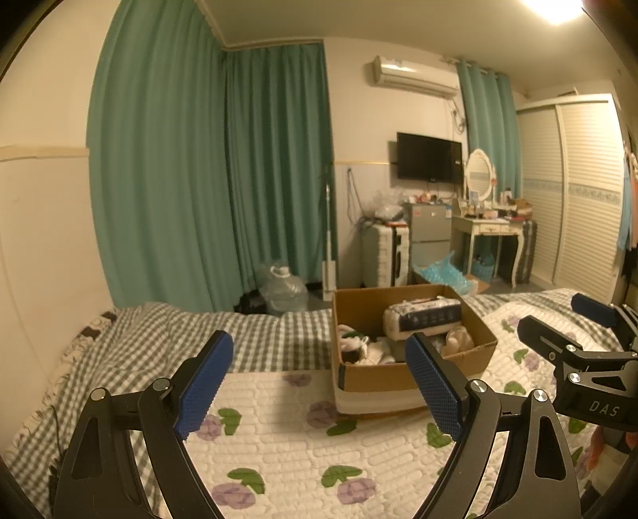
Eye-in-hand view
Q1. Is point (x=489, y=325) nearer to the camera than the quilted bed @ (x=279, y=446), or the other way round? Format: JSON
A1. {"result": "quilted bed @ (x=279, y=446)"}

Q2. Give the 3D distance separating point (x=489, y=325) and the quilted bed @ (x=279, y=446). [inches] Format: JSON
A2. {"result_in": 16.4}

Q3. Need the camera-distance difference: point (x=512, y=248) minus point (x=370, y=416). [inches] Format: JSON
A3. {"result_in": 62.3}

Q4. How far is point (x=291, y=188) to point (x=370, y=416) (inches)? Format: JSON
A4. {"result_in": 73.2}

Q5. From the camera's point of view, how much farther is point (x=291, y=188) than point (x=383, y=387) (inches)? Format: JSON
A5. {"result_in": 66.1}

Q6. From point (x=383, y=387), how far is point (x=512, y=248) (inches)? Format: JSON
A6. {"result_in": 97.1}

